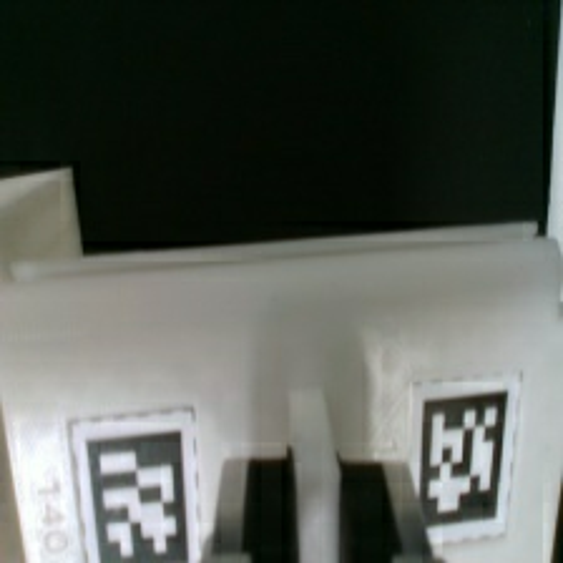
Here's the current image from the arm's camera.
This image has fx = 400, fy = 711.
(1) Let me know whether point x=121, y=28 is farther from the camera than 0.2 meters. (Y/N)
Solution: N
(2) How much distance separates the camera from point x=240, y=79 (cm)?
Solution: 13.1 centimeters or so.
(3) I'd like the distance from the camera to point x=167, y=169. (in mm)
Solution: Around 132 millimeters.
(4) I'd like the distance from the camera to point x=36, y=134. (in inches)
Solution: It's roughly 4.9 inches from the lens.
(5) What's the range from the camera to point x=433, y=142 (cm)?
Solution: Approximately 14.4 centimeters.
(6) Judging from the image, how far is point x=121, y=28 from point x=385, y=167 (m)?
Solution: The distance is about 0.091 meters.
